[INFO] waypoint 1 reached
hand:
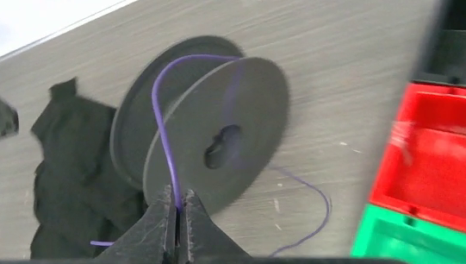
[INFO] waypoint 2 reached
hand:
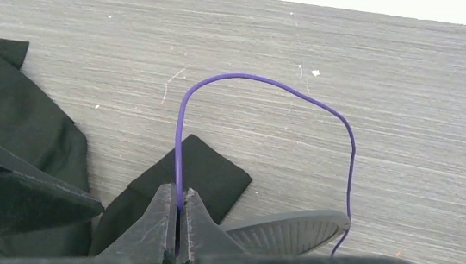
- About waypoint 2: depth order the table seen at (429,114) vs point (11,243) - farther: table seen at (429,114)
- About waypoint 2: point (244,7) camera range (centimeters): 51
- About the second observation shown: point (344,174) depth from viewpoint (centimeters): 39
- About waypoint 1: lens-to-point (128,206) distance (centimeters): 48
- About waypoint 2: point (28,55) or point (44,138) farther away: point (28,55)
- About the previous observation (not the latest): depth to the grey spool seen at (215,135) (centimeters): 37
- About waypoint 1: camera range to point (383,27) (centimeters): 49
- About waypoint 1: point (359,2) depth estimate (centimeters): 52
